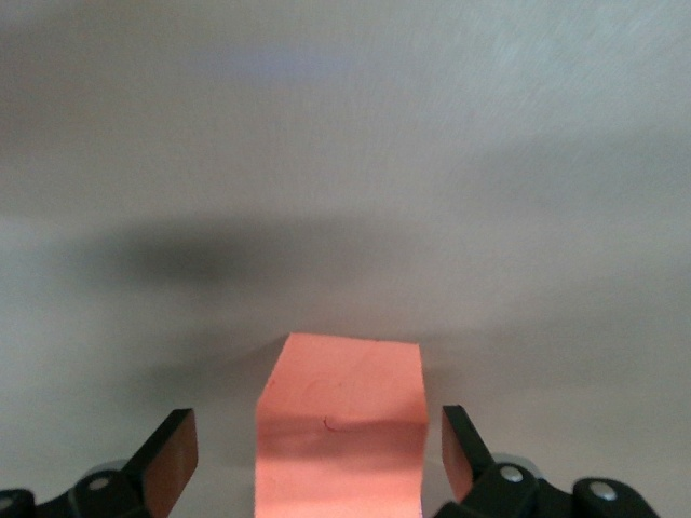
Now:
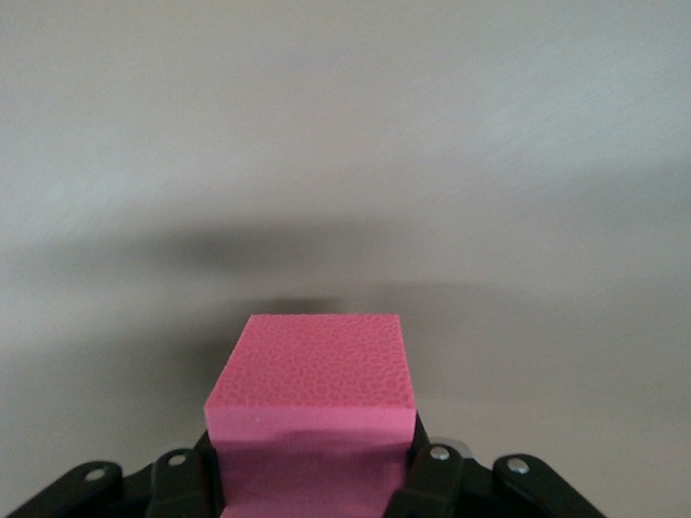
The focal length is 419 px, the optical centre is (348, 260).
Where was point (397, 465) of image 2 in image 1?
moved
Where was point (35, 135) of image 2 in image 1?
out of view
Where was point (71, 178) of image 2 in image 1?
out of view
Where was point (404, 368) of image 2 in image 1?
moved
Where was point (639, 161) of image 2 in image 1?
out of view
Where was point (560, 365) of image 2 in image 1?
out of view
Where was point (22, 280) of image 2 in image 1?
out of view
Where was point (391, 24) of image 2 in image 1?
out of view
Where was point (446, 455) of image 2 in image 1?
on the gripper
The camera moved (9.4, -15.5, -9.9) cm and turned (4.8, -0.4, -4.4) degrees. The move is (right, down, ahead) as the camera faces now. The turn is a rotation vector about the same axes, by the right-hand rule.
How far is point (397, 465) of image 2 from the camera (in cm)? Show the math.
Same point in image 1: it moved, so can't triangulate
Estimated depth ≈ 11.9 cm
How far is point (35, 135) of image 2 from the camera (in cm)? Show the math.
Same point in image 1: out of view, so can't triangulate
Estimated depth ≈ 25.1 cm
